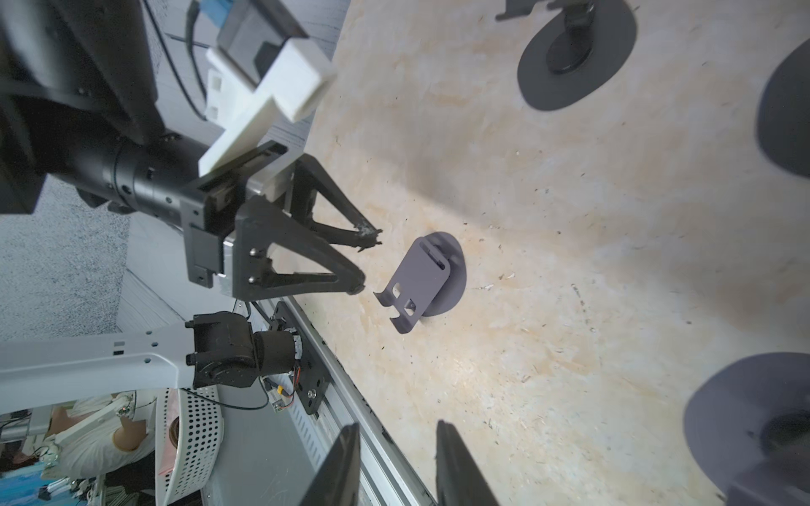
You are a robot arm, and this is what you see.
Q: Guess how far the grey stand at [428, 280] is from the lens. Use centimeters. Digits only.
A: 28.1
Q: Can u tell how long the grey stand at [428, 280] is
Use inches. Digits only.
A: 4.0
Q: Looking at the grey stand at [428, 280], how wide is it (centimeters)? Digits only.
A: 6.9
